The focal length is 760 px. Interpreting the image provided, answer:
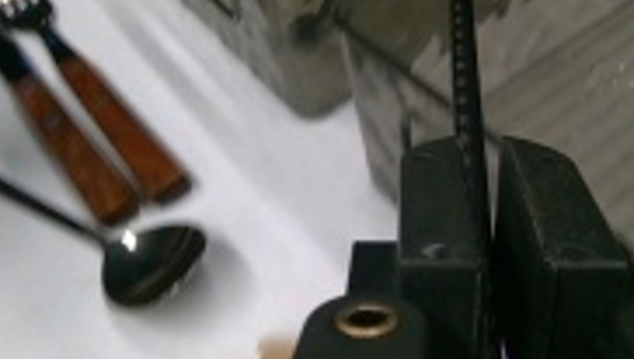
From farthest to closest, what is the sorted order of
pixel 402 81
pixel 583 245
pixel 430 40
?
pixel 430 40
pixel 402 81
pixel 583 245

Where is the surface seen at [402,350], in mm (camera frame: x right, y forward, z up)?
(7, 65, -15)

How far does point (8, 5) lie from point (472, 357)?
365mm

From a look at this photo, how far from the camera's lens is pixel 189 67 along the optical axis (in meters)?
0.338

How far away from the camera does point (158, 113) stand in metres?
0.323

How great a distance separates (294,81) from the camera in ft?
0.946

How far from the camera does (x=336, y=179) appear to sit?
0.281 meters

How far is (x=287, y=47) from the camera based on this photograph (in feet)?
0.896

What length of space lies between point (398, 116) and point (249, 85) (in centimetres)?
12.0

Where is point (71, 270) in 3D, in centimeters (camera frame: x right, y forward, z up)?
(-8.5, 27.8, -3.1)

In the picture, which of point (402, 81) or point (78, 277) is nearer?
point (402, 81)

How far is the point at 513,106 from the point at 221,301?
13.0 cm

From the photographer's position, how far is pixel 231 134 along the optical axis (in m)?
0.307

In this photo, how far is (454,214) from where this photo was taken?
8.3 cm

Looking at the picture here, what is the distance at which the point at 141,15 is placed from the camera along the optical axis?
370 millimetres

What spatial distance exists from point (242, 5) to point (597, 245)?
0.228 metres

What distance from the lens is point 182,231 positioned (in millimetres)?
259

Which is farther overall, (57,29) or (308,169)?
(57,29)

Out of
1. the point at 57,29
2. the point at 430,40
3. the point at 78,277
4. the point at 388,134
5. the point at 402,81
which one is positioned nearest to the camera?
the point at 402,81

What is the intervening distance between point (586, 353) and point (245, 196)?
0.713 ft

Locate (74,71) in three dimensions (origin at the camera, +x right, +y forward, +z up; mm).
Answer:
(-103, 337, 47)

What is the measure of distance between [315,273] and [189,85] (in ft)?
0.381

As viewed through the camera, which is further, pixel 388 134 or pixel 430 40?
pixel 430 40
